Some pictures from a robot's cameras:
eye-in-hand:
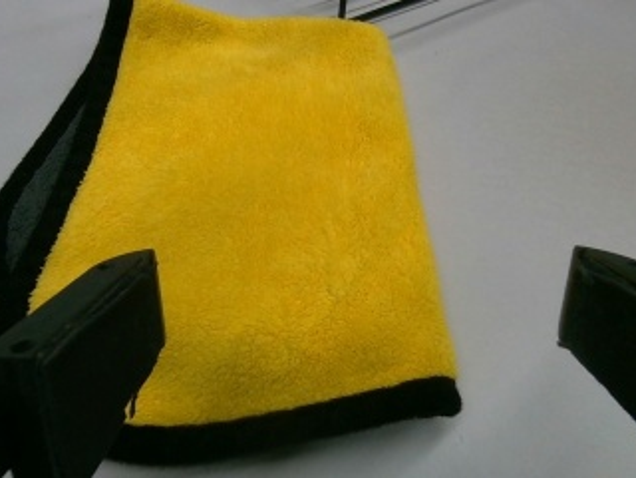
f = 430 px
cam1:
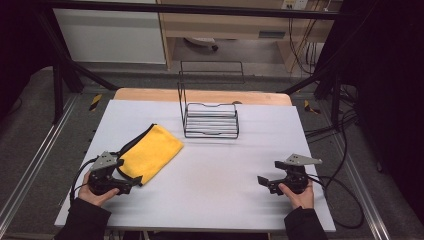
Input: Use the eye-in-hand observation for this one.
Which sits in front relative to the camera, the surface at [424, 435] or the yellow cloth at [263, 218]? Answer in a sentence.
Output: Of the surface at [424, 435] and the yellow cloth at [263, 218], the shallower in depth is the surface at [424, 435].
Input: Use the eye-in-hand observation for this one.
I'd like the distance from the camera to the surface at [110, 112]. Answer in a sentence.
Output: The surface at [110, 112] has a depth from the camera of 203 millimetres.
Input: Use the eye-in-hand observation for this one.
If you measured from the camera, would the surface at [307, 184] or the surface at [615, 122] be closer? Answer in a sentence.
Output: Between the surface at [307, 184] and the surface at [615, 122], the one closer to the camera is the surface at [307, 184].
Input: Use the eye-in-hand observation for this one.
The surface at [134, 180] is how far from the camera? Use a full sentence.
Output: The camera's distance to the surface at [134, 180] comes out to 179 millimetres.
